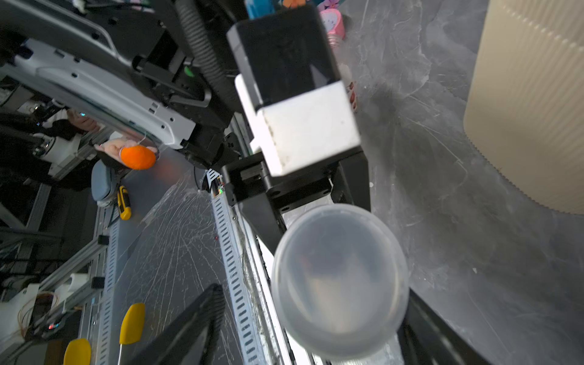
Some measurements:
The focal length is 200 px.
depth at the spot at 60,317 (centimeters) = 57
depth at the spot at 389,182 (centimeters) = 36
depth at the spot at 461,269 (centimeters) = 27
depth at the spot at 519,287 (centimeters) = 25
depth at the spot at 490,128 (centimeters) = 27
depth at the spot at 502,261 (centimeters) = 26
